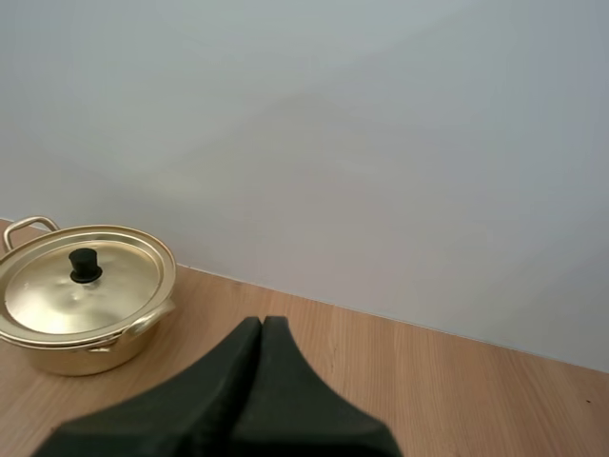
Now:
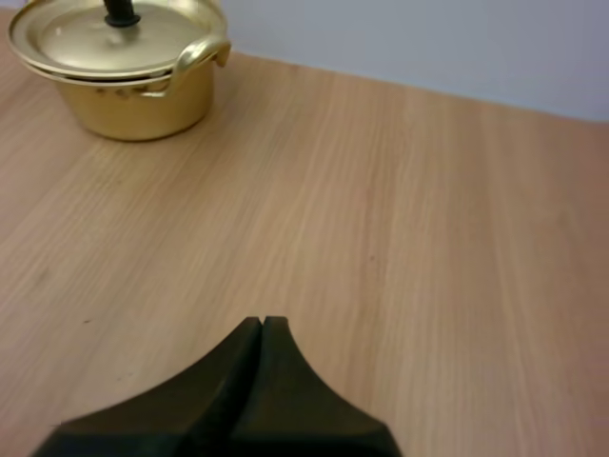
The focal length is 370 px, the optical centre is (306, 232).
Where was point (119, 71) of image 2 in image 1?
[72, 336]
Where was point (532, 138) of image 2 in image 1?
[436, 361]
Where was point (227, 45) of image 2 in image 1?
[172, 309]
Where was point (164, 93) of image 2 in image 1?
[111, 349]
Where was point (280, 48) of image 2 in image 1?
[226, 268]
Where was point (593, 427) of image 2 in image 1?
out of view
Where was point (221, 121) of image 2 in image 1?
[163, 349]
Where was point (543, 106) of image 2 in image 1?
[445, 327]
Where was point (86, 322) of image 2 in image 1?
out of view
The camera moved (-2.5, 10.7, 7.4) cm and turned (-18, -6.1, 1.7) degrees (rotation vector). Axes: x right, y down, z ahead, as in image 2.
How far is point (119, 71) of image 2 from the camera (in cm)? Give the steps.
Match in image 1: (72, 336)
Lens distortion: small
Without the rotation = (72, 336) rotated by (18, 6.1, -1.7) degrees = (133, 220)
Parallax in y = 220 − 71 = 149 px
Pixels from centre = 220 − 232 = -12 px
Depth = (focal length × move down − pixels from centre × move ahead) ÷ parallax = (370 × 10.7 − (-12) × 7.4) ÷ 149 = (3959 − (-88.8)) ÷ 149 = 4047.8 ÷ 149 = 27.2 cm
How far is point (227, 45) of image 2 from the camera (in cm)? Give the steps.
Match in image 1: (172, 309)
Lens distortion: small
Without the rotation = (172, 309) rotated by (18, 6.1, -1.7) degrees = (218, 194)
Parallax in y = 194 − 45 = 149 px
Pixels from centre = 194 − 232 = -38 px
Depth = (focal length × move down − pixels from centre × move ahead) ÷ parallax = (370 × 10.7 − (-38) × 7.4) ÷ 149 = (3959 − (-281.2)) ÷ 149 = 4240.2 ÷ 149 = 28.5 cm
